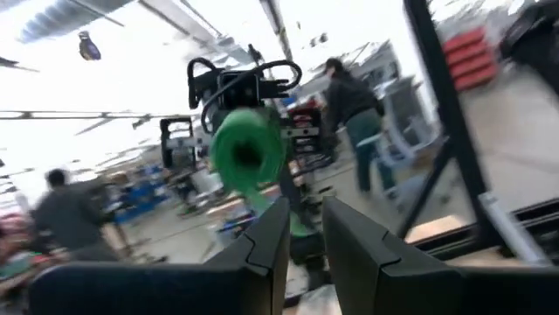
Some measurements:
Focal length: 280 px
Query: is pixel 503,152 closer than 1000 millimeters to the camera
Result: No
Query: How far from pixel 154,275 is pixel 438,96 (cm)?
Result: Straight line: 59.8 centimeters.
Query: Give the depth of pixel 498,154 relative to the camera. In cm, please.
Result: Roughly 292.6 centimeters.
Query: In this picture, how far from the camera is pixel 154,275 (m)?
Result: Around 0.034 meters.
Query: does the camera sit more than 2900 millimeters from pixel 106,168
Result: Yes
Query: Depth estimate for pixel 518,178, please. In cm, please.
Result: Estimated at 233.1 centimeters.
